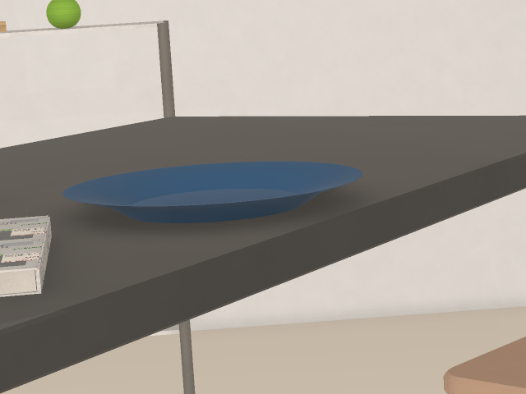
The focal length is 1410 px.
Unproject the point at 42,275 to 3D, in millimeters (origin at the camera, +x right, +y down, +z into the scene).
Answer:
(-120, 43, 765)

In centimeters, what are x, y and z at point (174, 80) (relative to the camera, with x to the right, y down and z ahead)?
(-25.1, -33.0, 400.6)

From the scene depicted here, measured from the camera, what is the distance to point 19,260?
762mm

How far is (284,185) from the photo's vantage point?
3.410 feet

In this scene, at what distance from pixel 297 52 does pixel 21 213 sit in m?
3.031

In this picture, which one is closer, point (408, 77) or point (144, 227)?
point (144, 227)

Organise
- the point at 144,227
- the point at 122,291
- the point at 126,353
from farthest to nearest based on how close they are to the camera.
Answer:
the point at 126,353, the point at 144,227, the point at 122,291

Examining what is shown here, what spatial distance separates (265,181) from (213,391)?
2.474m

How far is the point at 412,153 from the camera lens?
123.5cm

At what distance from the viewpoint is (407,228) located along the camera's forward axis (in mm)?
1007

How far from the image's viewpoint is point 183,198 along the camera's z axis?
1.023 m

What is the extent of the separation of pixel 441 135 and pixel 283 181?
1.164 feet

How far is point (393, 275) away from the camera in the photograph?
162.29 inches

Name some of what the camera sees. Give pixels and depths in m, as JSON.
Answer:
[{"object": "plate", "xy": [213, 190], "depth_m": 1.055}]

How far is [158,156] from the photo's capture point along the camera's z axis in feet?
4.365

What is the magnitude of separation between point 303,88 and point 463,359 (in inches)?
36.23

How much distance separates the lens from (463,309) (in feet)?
13.609

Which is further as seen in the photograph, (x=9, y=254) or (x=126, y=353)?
(x=126, y=353)
